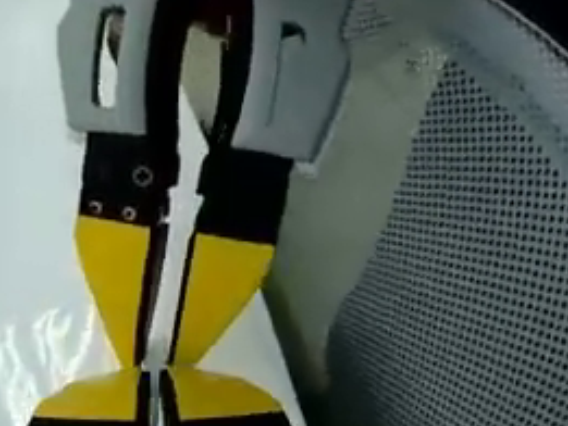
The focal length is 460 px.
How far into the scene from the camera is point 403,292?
0.25 metres

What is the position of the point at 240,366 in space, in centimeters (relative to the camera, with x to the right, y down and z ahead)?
(-2.0, 8.3, 24.1)

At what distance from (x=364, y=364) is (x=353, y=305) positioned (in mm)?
35

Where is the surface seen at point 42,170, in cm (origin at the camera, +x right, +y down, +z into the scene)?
(-18.4, -3.1, 31.9)

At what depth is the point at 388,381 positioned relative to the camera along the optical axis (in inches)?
9.65

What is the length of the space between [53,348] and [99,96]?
189 mm

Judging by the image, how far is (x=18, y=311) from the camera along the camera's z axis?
0.25 meters

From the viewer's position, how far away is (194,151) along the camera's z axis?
0.33 m

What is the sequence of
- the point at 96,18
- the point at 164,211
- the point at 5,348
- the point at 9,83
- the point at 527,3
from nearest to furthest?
1. the point at 96,18
2. the point at 164,211
3. the point at 527,3
4. the point at 5,348
5. the point at 9,83

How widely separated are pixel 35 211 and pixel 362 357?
242 millimetres

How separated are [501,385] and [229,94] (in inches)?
7.11

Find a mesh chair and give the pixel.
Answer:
[525, 353]

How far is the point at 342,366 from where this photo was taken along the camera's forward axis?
0.26 m

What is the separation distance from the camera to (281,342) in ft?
0.88

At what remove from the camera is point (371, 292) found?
0.26 meters

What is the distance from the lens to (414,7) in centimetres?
20.9

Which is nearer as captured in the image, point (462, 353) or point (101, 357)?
point (462, 353)

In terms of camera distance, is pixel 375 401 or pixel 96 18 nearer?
pixel 96 18
